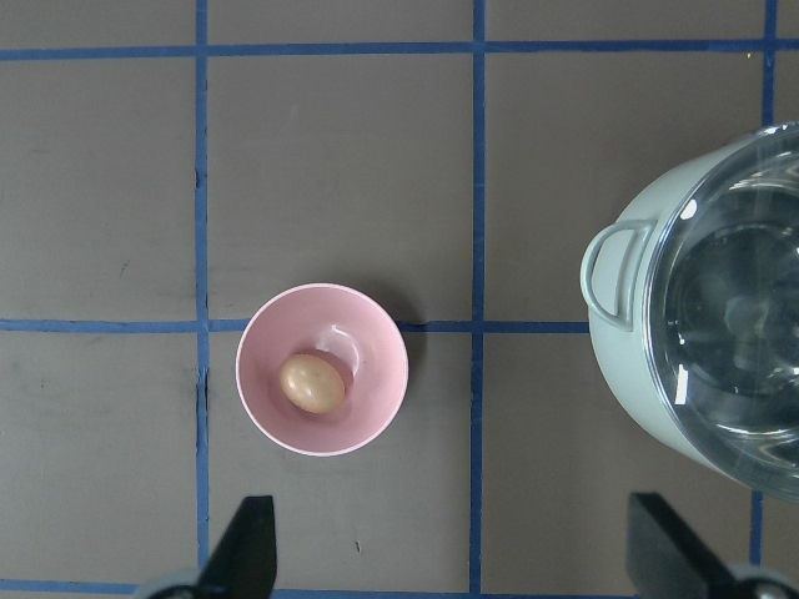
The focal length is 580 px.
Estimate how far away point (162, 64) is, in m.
0.504
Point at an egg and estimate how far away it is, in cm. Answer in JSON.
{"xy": [313, 381], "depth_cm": 46.7}
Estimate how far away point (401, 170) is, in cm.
49.8
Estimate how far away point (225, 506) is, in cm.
51.2
